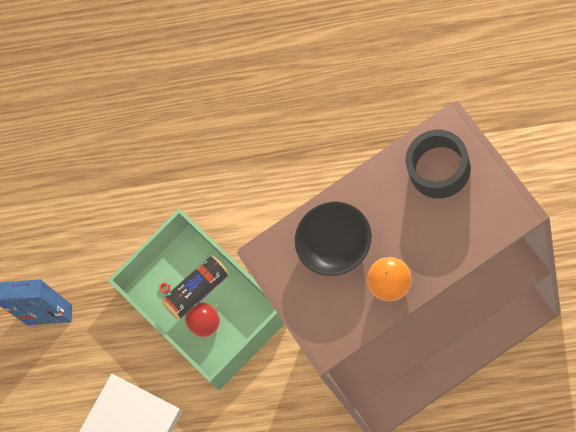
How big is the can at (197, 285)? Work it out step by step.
Actual span ≈ 13.6 cm
Opposite edges: (168, 311), (221, 264)
Apparent span = √((221 − 168)² + (311 − 264)²) = 71 px
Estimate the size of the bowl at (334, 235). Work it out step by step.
Actual span ≈ 11.7 cm
Opposite edges: (316, 272), (349, 205)
Apparent span = √((349 − 316)² + (272 − 205)²) = 75 px
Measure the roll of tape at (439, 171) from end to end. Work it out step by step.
Actual span ≈ 10.5 cm
Opposite edges: (429, 130), (446, 196)
Apparent span = √((446 − 429)² + (196 − 130)²) = 68 px
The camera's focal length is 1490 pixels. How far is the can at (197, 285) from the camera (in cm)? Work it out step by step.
Depth = focal length × actual span ÷ apparent span = 1490 × 13.6 ÷ 71 = 285.4 cm
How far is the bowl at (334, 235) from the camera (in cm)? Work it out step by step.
Depth = focal length × actual span ÷ apparent span = 1490 × 11.7 ÷ 75 = 232.4 cm
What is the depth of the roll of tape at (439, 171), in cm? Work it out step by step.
Depth = focal length × actual span ÷ apparent span = 1490 × 10.5 ÷ 68 = 230.1 cm
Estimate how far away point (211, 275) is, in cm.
286.4
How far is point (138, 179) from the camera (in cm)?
401.0
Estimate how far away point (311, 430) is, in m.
2.82
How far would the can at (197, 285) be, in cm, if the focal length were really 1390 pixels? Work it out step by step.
Depth = focal length × actual span ÷ apparent span = 1390 × 13.6 ÷ 71 = 266.3 cm
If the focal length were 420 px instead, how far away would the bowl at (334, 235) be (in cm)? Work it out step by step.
Depth = focal length × actual span ÷ apparent span = 420 × 11.7 ÷ 75 = 65.5 cm
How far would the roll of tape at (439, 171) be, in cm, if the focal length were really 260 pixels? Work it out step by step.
Depth = focal length × actual span ÷ apparent span = 260 × 10.5 ÷ 68 = 40.1 cm
